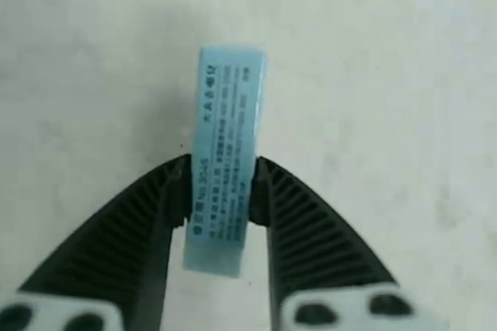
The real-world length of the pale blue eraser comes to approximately 6.4 cm.
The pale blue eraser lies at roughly 11.9 cm from the camera.
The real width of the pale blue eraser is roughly 1.7 cm.
